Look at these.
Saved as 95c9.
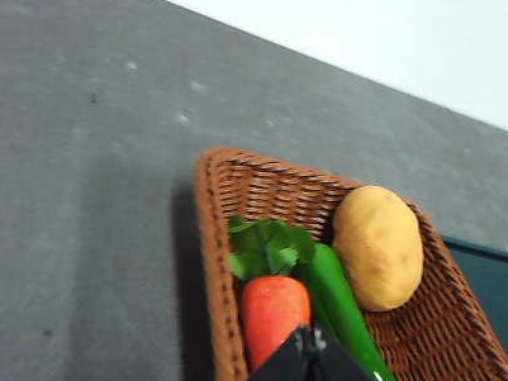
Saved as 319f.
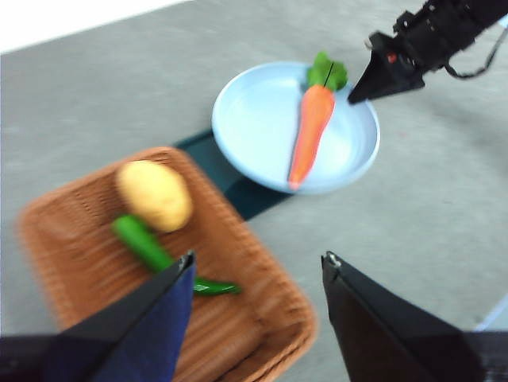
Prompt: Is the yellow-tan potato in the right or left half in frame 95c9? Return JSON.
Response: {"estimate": "right"}

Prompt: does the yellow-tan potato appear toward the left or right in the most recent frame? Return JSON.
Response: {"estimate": "left"}

